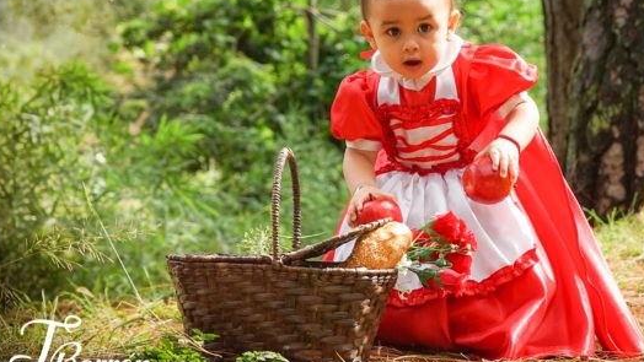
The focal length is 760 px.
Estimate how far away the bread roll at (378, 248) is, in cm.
204.1
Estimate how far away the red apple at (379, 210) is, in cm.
221.9
